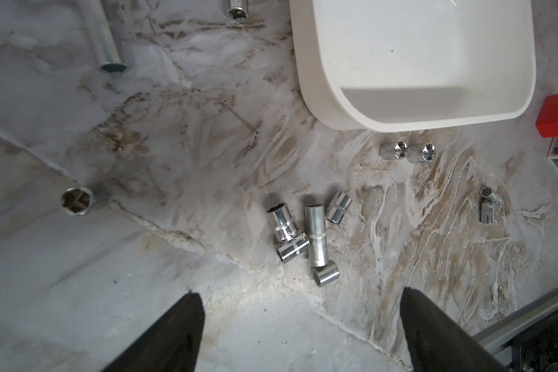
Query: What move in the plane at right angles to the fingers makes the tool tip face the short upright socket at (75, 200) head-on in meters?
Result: left 0.124 metres, up 0.015 metres
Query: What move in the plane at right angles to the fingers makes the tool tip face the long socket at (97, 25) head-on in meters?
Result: left 0.126 metres, up 0.096 metres
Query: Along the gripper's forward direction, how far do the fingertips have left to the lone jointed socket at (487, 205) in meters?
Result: approx. 0.182 metres
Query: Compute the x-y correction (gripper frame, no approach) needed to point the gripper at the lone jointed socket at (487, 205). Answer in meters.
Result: right 0.230 metres, down 0.083 metres
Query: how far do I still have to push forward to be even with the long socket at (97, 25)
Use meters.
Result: approx. 0.105 metres
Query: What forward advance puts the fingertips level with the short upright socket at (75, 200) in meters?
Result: approx. 0.047 metres
